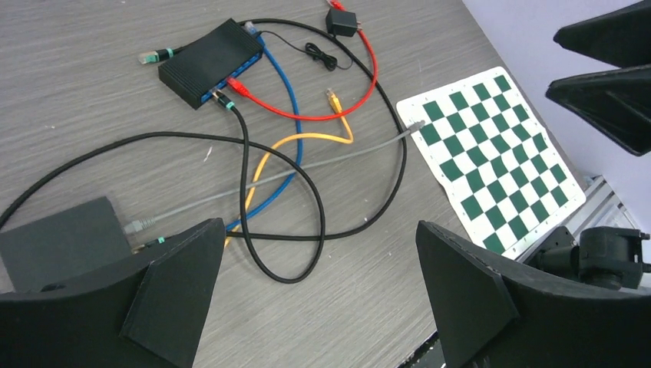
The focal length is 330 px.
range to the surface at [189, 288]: 11 centimetres
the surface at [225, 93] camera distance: 48 centimetres
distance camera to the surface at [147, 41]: 47 centimetres
